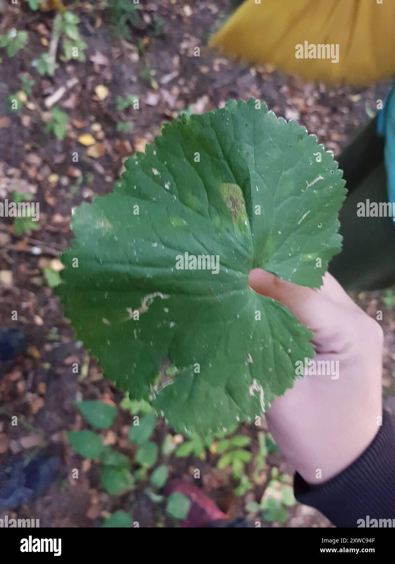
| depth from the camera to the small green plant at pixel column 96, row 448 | 1033 mm. |
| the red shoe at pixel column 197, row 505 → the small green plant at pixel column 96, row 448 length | 189 mm. |
